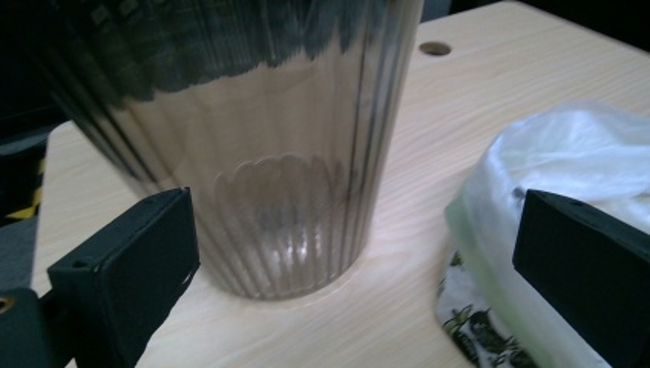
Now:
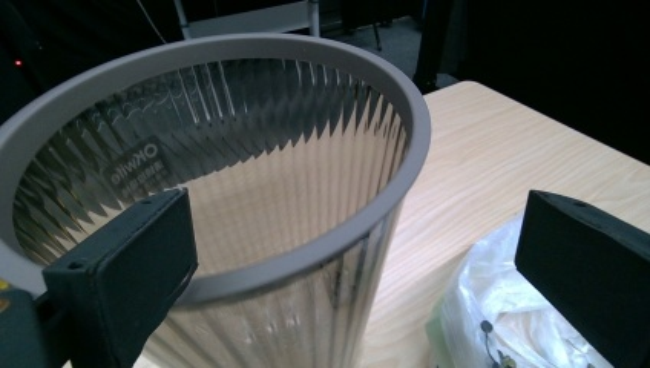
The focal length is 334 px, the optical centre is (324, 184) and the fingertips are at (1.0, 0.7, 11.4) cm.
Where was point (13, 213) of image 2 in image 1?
out of view
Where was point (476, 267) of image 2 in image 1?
[507, 156]
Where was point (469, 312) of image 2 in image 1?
[500, 179]
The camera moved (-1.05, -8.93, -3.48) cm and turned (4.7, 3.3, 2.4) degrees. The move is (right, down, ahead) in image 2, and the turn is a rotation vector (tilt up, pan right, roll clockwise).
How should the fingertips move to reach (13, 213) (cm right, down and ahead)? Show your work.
Same point in image 1: out of view, so can't triangulate
Depth by eye: about 15.8 cm
Right of the camera: about -14.9 cm
Down from the camera: about 1.4 cm
From the fingertips = (right, down, depth) - fingertips = (-14.9, 1.4, 15.8) - (1.0, 0.7, 11.4) = (-15.9, 0.7, 4.4) cm
Between the fingers? no
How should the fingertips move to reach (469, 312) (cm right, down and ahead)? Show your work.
Same point in image 1: (500, 179)
Lens distortion: small
Without the rotation = (500, 179) rotated by (-4.7, -3.3, -2.4) degrees = (477, 199)
Disparity in y = 199 - 312 = -113 px
Pixels from centre = 199 - 184 = 15 px
Depth = (focal length * move down - pixels from centre * move ahead) / disparity = (334 * (-8.93) - 15 * (-3.48)) / (-113) = (-2982.62 - (-52.2)) / (-113) = -2930.42 / (-113) = 25.9 cm
Right of the camera = (x - centre x) * depth / focal length = (469 - 324) * 25.9 / 334 = 11.2 cm
Down from the camera = (y - centre y) * depth / focal length = (312 - 184) * 25.9 / 334 = 9.9 cm
From the fingertips = (right, down, depth) - fingertips = (11.2, 9.9, 25.9) - (1.0, 0.7, 11.4) = (10.2, 9.2, 14.5) cm
Between the fingers? no
